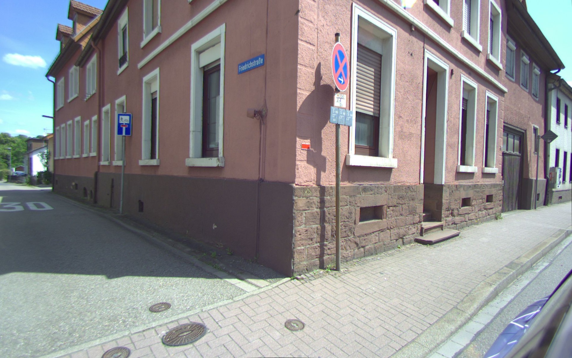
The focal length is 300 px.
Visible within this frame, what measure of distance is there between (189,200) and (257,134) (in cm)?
238

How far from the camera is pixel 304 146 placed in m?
3.77

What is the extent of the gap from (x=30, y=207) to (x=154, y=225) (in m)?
6.66

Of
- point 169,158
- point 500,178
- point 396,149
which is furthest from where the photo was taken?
point 500,178

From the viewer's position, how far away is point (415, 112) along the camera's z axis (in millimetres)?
5664

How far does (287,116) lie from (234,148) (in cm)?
127

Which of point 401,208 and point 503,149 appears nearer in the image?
point 401,208

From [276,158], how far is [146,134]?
216 inches

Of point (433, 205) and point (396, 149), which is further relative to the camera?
point (433, 205)

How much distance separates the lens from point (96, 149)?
1198cm

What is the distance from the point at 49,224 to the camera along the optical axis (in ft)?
22.4

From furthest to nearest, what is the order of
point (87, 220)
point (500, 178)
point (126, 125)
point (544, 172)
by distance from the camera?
point (544, 172) > point (500, 178) > point (126, 125) > point (87, 220)

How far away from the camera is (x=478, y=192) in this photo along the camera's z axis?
26.5 feet

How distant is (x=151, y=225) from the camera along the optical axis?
6.74 metres

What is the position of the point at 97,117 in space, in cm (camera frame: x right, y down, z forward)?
(-744, -223, 1193)

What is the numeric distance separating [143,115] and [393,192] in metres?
6.64

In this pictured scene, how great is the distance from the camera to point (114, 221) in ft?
24.5

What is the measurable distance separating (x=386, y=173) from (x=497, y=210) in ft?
21.9

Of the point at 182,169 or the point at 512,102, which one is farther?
the point at 512,102

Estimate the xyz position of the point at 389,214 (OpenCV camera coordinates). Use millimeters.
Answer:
(1864, 653, 5152)

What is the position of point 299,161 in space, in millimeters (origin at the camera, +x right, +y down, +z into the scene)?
(215, -169, 3718)

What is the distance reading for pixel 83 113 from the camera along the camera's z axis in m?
15.1

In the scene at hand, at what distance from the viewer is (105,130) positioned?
460 inches
